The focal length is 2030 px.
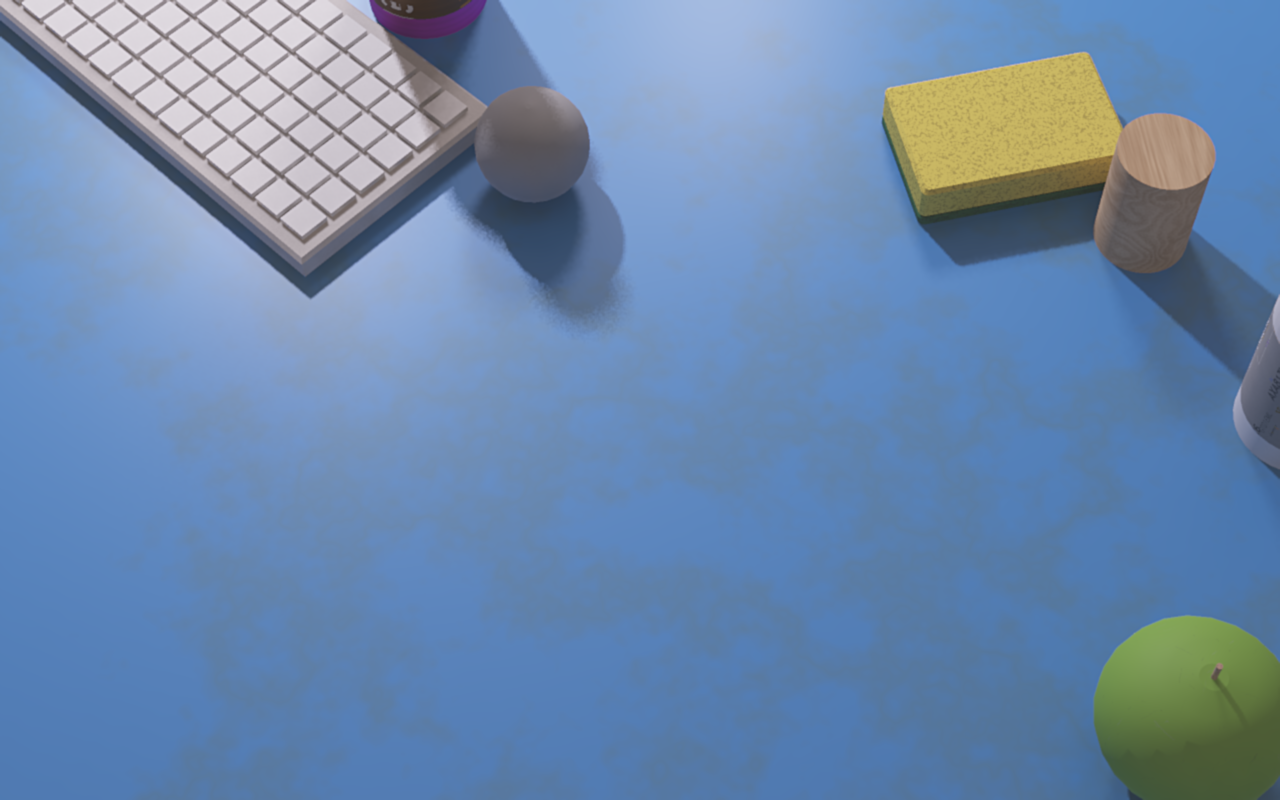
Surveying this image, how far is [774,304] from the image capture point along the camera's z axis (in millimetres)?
977

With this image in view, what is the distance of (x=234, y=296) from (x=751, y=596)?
29.7 cm

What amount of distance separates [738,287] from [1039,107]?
0.18m

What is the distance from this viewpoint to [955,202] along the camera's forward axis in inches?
38.95

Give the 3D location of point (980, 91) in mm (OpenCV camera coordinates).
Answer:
(170, -154, 1011)

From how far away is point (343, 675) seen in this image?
0.88 m

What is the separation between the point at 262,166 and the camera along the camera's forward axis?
1008 mm

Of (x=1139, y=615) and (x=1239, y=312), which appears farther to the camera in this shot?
(x=1239, y=312)

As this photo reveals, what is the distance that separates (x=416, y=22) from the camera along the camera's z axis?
3.487ft

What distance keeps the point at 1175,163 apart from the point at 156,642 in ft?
1.67

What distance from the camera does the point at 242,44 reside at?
1051mm

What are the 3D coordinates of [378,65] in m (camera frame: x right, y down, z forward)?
(-0.134, -0.172, 1.042)

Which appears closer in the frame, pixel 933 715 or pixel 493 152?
pixel 933 715

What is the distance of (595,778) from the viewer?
0.85 meters

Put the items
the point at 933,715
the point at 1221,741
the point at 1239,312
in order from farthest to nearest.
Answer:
the point at 1239,312 → the point at 933,715 → the point at 1221,741

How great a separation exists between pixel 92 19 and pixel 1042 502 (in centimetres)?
55.1

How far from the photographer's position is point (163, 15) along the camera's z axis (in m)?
1.06
